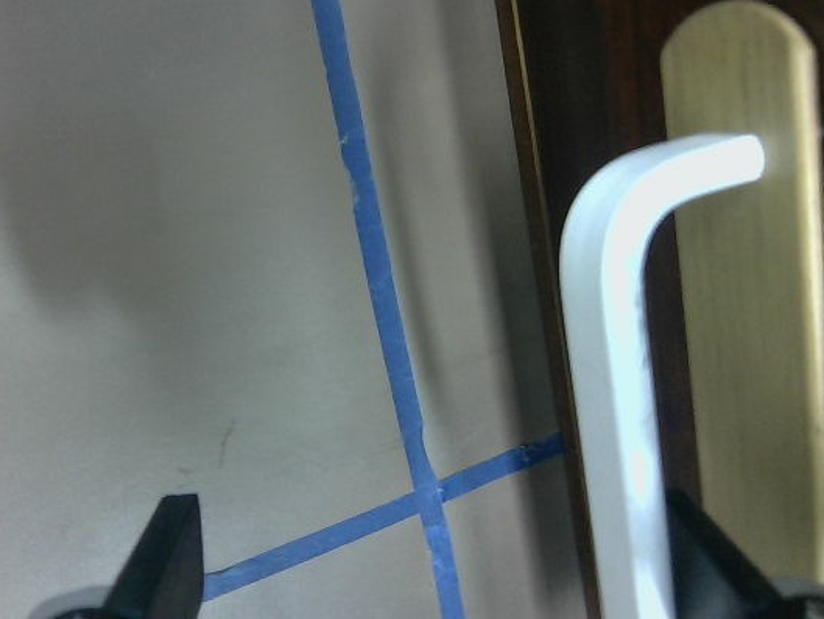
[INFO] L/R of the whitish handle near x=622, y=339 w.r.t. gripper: right
